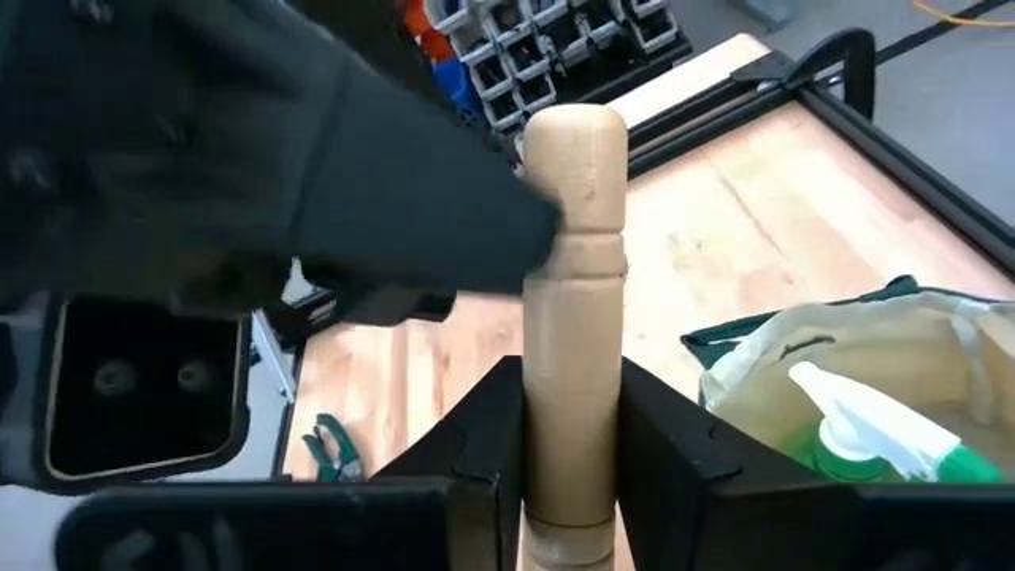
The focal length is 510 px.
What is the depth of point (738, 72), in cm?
63.0
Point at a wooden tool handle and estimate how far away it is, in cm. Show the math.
Location: (576, 134)
Edges: (524, 337), (620, 337)
Span in pixels = 620 − 524 = 96 px
True span ≈ 1.6 cm
Distance from the camera = focal length × true span / span in pixels = 510 × 1.6 / 96 = 8.5 cm
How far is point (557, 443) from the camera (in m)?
0.086
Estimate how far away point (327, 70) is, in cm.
6.8
